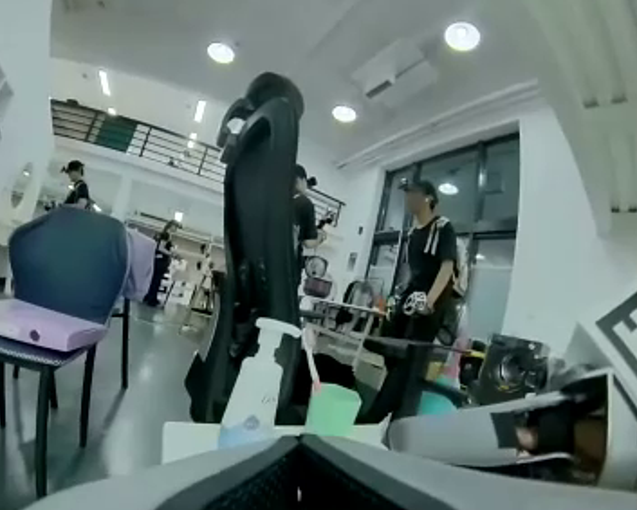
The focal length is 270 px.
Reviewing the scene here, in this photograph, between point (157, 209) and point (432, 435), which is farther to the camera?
point (157, 209)

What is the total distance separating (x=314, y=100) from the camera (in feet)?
18.420

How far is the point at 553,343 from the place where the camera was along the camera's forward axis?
2.404 meters

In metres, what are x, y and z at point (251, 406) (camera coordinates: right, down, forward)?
(-0.068, 0.153, 0.244)

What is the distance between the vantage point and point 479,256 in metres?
4.403

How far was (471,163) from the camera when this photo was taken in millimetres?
5007

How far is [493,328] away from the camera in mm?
3734

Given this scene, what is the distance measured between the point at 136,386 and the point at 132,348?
66.8 centimetres

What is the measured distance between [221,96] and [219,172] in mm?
1743

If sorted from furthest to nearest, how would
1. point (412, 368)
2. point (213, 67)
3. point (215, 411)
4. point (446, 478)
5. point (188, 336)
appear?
point (213, 67), point (188, 336), point (215, 411), point (412, 368), point (446, 478)

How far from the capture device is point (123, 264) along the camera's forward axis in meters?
0.772

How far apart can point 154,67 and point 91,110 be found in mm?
1508

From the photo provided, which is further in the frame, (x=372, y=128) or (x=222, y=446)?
(x=372, y=128)

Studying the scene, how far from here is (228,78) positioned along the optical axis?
5.108 metres

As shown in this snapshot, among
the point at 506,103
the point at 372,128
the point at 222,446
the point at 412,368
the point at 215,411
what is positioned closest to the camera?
the point at 222,446

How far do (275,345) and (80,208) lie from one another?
0.975 m

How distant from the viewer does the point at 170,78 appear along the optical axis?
4.891 m

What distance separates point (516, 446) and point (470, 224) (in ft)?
17.250

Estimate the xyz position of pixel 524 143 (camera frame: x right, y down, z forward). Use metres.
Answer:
(3.090, -1.786, 3.584)

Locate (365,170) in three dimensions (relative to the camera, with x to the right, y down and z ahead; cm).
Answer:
(120.6, -220.1, 701.3)

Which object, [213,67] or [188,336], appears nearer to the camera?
[188,336]

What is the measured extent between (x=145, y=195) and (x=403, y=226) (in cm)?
532.2

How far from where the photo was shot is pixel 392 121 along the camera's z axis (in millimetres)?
5842
